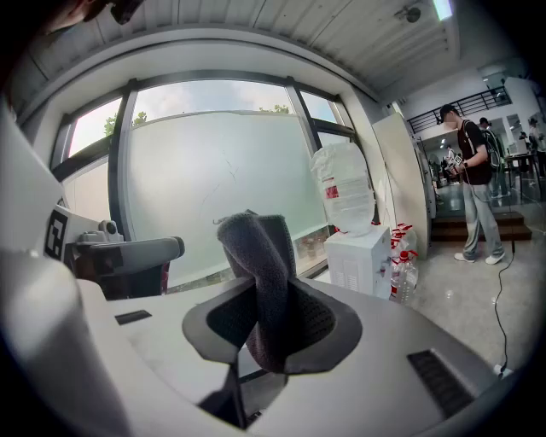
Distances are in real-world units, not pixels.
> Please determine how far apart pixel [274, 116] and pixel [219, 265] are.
1430 millimetres.
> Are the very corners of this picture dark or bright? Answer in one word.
Dark
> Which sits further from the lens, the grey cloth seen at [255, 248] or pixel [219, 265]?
Pixel [219, 265].
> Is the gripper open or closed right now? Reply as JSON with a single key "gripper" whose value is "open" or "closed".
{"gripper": "closed"}
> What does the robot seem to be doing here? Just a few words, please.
Holding or moving a grey cloth
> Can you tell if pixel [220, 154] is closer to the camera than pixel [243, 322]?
No.
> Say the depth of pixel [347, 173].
534 millimetres.
